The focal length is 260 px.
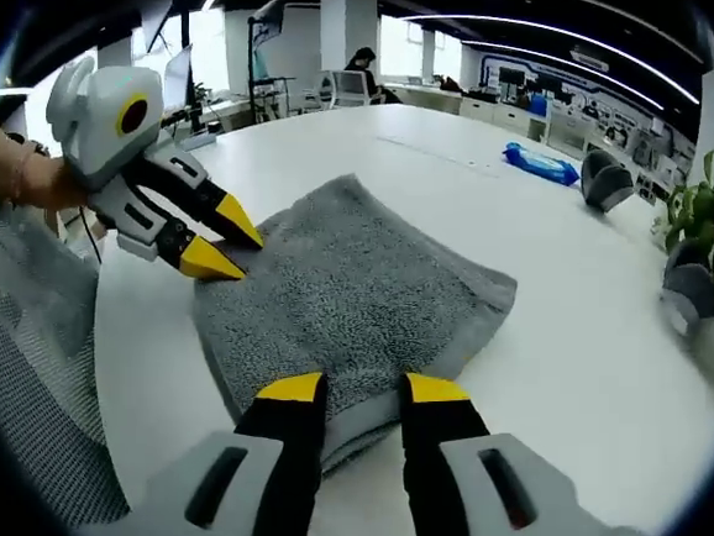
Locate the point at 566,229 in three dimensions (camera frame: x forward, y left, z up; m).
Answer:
(0.267, -0.284, 0.050)

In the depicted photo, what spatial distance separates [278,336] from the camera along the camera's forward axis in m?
0.136

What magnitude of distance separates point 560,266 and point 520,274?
6.5cm

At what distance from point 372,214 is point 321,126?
55.8cm

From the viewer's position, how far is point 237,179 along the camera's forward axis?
361 mm

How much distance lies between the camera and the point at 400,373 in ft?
0.395

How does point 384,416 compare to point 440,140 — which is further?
point 440,140

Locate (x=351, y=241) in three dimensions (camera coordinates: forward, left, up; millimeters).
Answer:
(190, 4, 19)

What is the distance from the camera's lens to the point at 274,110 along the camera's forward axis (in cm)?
198.7

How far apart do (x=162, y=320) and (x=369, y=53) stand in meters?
3.099

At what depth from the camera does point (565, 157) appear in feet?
1.950

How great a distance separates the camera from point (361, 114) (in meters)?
0.793

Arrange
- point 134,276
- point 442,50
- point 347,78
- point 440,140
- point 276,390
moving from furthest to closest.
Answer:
point 442,50, point 347,78, point 440,140, point 134,276, point 276,390

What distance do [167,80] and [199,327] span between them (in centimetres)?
113.8

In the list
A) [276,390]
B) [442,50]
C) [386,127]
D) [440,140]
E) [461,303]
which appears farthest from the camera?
[442,50]

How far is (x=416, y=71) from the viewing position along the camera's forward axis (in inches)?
178.14

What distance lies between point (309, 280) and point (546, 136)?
276.6cm

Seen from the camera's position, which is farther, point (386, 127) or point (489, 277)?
point (386, 127)

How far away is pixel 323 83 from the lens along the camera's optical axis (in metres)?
3.143

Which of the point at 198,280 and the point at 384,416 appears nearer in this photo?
the point at 384,416

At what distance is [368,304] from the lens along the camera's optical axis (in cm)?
14.8

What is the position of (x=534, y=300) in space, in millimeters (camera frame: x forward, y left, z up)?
(181, -148, -28)

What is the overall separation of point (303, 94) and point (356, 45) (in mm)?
1318
